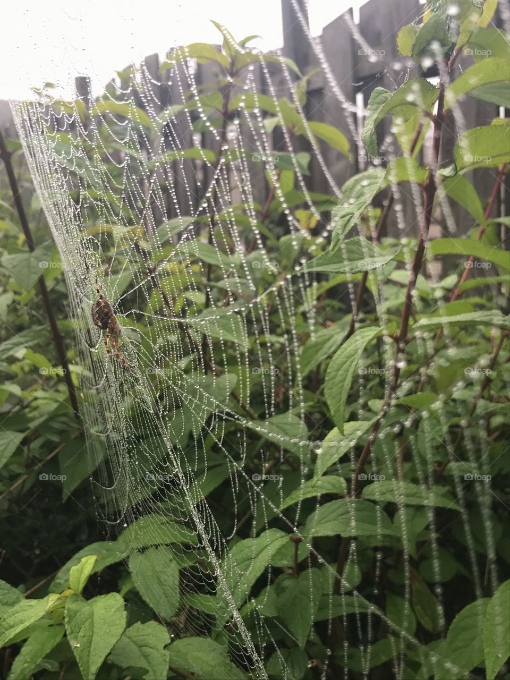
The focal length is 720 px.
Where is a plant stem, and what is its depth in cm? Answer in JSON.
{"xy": [403, 322], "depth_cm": 57.4}
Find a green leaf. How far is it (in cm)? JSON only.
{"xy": [345, 372], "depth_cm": 56.2}
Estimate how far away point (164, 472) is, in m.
0.785
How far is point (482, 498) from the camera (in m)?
0.611
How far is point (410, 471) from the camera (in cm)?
59.7
